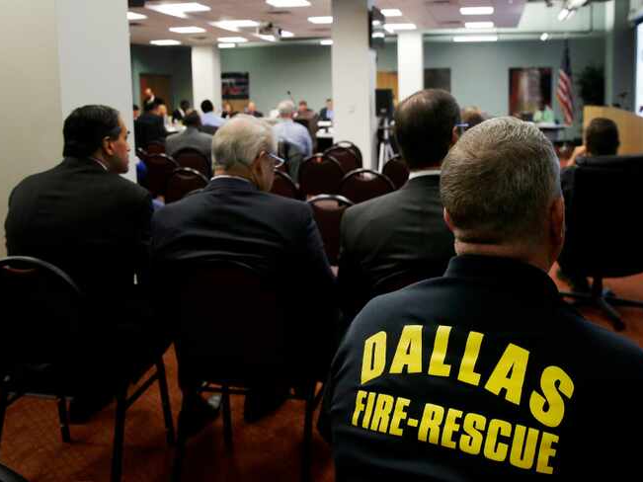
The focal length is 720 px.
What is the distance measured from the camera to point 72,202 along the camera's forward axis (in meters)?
2.58

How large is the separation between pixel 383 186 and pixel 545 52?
663 inches

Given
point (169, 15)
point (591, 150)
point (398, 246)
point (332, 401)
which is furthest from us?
point (169, 15)

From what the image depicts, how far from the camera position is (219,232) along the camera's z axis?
2206 mm

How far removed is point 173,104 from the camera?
22.6m

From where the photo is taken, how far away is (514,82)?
1979 centimetres

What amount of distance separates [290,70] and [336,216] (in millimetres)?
18448

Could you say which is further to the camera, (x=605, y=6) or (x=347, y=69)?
(x=605, y=6)

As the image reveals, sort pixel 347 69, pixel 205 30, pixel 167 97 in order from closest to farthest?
pixel 347 69 → pixel 205 30 → pixel 167 97

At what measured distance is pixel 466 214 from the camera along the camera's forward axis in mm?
1033

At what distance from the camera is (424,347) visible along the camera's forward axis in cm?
98

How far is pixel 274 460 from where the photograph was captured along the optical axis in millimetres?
2618

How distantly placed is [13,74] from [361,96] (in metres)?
6.62

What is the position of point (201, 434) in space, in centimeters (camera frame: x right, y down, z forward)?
(-47, 77, 288)

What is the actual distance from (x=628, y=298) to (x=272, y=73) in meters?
18.0

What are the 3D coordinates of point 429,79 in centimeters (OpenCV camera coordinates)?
(307, -460, 2029)

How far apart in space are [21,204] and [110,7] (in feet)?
4.41

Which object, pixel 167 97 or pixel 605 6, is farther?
pixel 167 97

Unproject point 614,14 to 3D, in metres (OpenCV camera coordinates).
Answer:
(6.70, -5.18, 16.09)

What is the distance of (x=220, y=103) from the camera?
1821cm

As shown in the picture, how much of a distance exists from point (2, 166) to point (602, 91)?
17.3 metres

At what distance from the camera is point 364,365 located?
103cm

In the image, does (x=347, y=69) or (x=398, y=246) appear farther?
(x=347, y=69)
